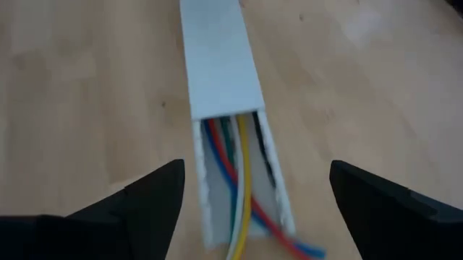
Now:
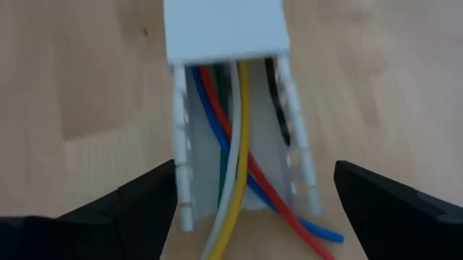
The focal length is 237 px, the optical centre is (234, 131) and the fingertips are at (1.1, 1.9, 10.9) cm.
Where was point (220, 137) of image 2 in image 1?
[229, 181]
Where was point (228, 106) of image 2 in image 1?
[233, 156]
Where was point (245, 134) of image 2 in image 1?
[247, 179]
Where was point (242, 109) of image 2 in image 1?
[243, 156]
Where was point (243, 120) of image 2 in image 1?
[245, 166]
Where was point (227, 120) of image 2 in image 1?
[233, 167]
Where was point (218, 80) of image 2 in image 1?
[223, 133]
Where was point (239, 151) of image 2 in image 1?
[244, 191]
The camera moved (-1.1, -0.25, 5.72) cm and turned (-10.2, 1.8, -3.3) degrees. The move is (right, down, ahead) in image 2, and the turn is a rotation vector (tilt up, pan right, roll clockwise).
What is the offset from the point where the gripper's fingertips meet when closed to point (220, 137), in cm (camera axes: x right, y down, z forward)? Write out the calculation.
Same point in image 1: (229, 181)
Lens distortion: small
Without the rotation = (229, 181) rotated by (10.2, -1.8, 3.3) degrees = (220, 138)
Parallax in y = 138 − 137 = 1 px, too small to triangulate
Depth by eye ≈ 12.8 cm
Right of the camera = (x − centre x) × depth ÷ focal length = (220 − 234) × 12.8 ÷ 237 = -0.8 cm
Down from the camera = (y − centre y) × depth ÷ focal length = (137 − 131) × 12.8 ÷ 237 = 0.3 cm
Offset = (right, down, depth) − fingertips = (-0.8, 0.3, 12.8) − (1.1, 1.9, 10.9) = (-1.9, -1.6, 1.9) cm
Would closing now pinch that exact spot? no
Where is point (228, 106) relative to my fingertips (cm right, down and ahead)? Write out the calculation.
Same point in image 1: (233, 156)
Lens distortion: small
Without the rotation = (233, 156) rotated by (10.2, -1.8, 3.3) degrees = (225, 113)
Parallax in y = 113 − 106 = 7 px, too small to triangulate
Depth by eye ≈ 13.2 cm
Right of the camera = (x − centre x) × depth ÷ focal length = (228 − 234) × 13.2 ÷ 237 = -0.3 cm
Down from the camera = (y − centre y) × depth ÷ focal length = (106 − 131) × 13.2 ÷ 237 = -1.4 cm
Offset = (right, down, depth) − fingertips = (-0.3, -1.4, 13.2) − (1.1, 1.9, 10.9) = (-1.4, -3.3, 2.3) cm
Would closing now pinch that exact spot? no
